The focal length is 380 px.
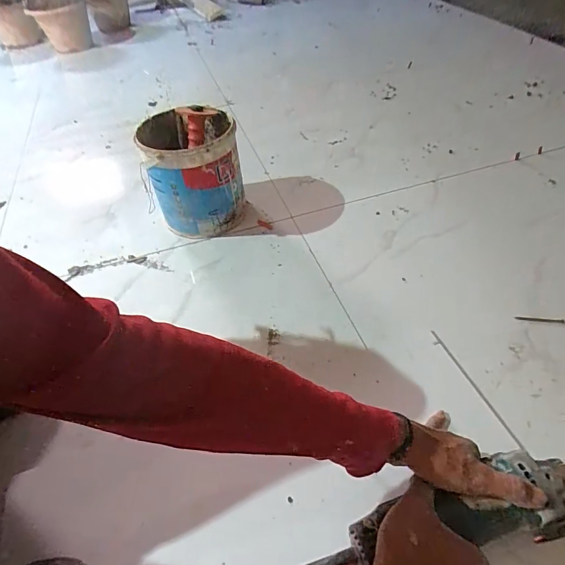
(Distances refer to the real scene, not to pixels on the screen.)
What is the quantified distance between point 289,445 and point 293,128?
0.968 m

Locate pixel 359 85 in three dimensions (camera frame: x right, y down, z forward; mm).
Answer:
(236, -601, 1152)

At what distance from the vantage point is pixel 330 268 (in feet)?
2.229

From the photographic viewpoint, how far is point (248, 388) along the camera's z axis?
292 mm

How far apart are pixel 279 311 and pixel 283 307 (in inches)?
0.42

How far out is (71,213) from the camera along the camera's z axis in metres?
0.856

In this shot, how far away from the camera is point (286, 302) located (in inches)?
25.29

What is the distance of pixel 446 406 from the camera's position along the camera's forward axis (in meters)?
0.506

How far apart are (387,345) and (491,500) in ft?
0.780

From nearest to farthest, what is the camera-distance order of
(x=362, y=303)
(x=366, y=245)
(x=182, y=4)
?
(x=362, y=303) → (x=366, y=245) → (x=182, y=4)

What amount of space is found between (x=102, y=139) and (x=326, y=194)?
2.155 feet

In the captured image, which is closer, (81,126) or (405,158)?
(405,158)

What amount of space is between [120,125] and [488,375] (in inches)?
43.65

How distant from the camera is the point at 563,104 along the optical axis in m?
1.073

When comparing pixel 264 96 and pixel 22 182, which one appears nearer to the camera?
pixel 22 182

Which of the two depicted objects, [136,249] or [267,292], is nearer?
[267,292]

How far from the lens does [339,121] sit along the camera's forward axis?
998 millimetres

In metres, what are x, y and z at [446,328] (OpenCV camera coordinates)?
(0.255, 0.071, 0.587)

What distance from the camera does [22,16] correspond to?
155.4cm

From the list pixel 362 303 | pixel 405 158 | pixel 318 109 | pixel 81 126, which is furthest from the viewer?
pixel 81 126

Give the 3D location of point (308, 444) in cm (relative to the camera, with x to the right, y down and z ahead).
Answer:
(2.2, 13.8, 32.0)

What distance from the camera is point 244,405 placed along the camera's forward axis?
292mm
